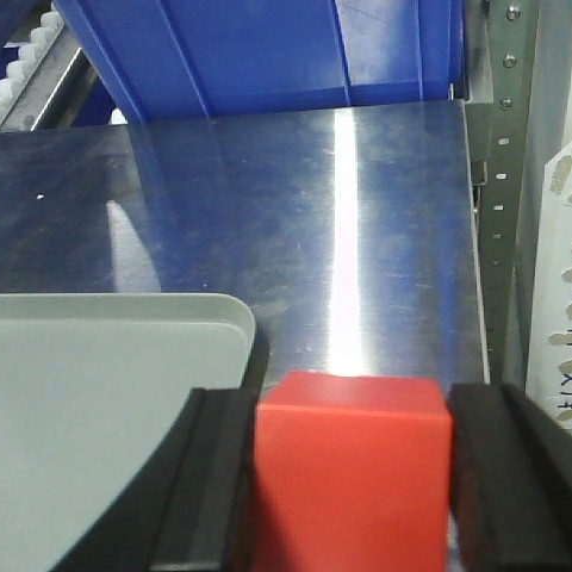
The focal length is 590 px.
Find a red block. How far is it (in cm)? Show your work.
Location: (353, 459)
Edges: (256, 471), (449, 474)
Size in the image = sqrt((449 - 256)^2 + (474 - 471)^2) = 193 px
Physical size: about 3.2 cm
Depth = focal length * physical size / size in the image = 590 * 3.2 / 193 = 9.8 cm
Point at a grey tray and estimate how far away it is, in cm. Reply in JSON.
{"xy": [82, 378], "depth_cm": 34.3}
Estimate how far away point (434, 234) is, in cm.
38.8
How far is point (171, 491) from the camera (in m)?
0.084
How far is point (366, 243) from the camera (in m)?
0.390
